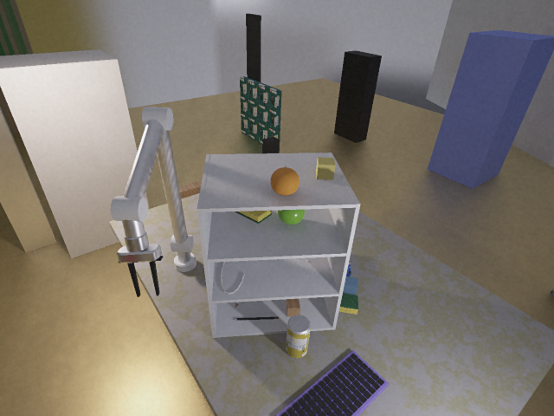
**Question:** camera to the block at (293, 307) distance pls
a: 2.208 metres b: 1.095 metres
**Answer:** b

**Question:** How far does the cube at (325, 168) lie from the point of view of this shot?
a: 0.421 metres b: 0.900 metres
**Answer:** b

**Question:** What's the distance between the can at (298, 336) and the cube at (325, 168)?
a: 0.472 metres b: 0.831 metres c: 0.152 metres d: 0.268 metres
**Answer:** a

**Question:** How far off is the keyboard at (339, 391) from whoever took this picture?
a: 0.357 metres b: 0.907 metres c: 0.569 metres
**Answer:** b

